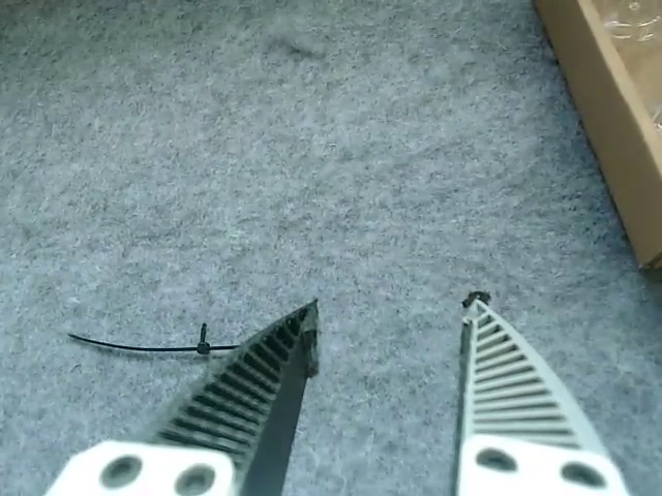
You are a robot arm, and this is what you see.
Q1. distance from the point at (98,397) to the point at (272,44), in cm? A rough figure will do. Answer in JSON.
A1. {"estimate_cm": 21}

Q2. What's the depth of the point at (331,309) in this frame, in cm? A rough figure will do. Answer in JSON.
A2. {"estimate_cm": 21}

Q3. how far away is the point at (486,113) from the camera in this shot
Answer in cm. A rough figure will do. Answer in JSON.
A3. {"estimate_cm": 22}

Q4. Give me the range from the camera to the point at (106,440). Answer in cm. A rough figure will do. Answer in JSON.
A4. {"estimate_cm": 21}

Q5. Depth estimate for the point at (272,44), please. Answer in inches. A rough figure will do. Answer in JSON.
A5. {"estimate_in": 11}

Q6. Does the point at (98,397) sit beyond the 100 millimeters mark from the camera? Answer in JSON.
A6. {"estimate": true}

